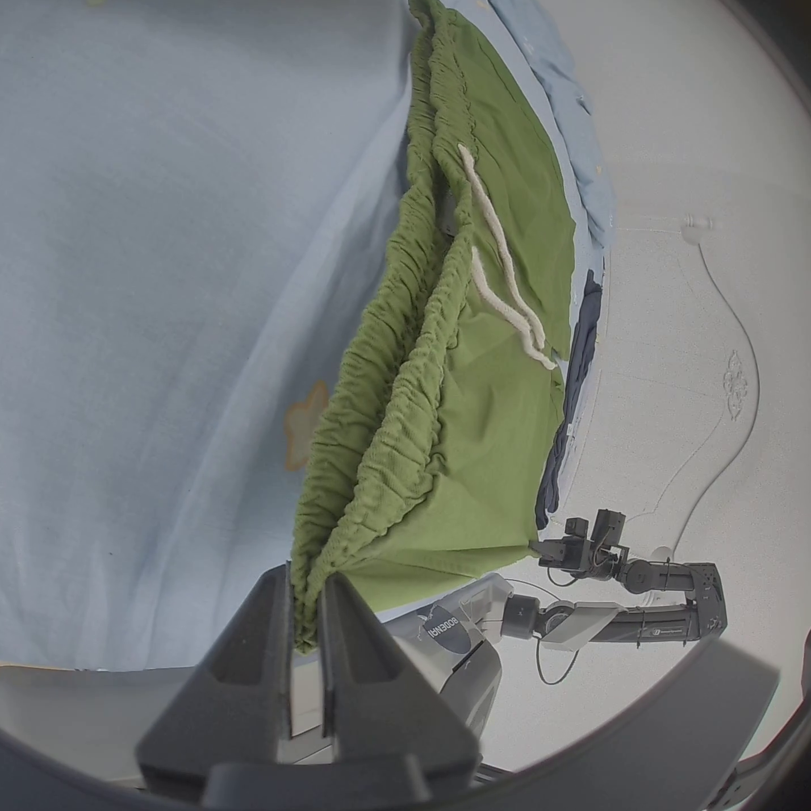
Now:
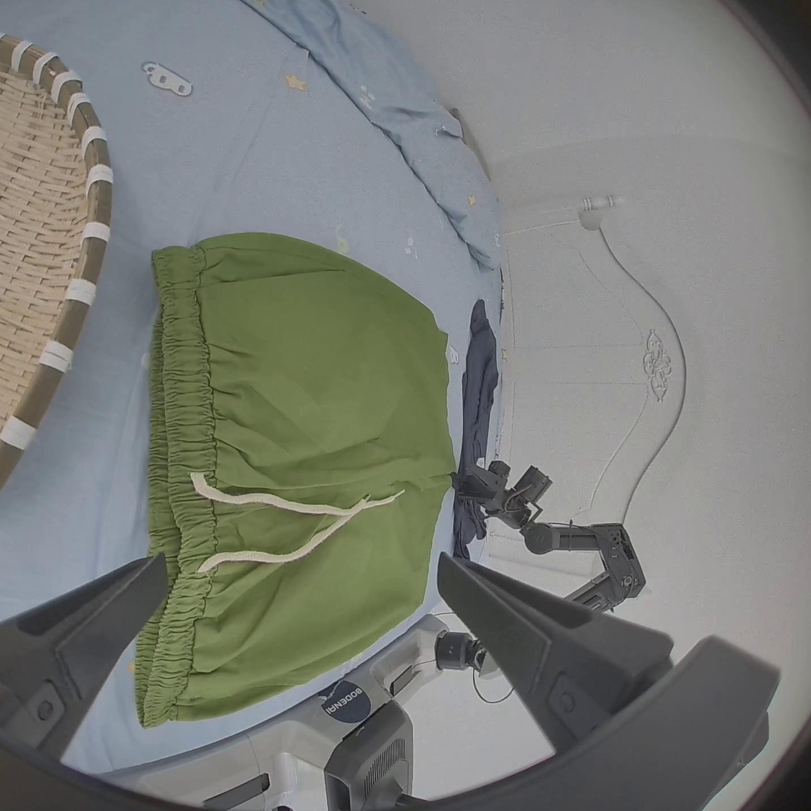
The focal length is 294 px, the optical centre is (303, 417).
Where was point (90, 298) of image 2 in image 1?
moved
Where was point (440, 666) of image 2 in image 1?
[503, 630]
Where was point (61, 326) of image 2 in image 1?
moved
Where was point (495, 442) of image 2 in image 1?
[576, 423]
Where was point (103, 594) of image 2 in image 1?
on the gripper
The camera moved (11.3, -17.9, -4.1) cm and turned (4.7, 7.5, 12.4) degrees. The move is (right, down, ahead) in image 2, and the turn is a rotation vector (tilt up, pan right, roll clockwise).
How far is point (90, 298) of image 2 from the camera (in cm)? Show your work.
In image 1: it moved, so can't triangulate
Estimated depth ≈ 8.7 cm
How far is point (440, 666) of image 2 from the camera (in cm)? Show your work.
In image 1: (503, 630)
Lens distortion: too large to triangulate
Estimated depth ≈ 47.0 cm
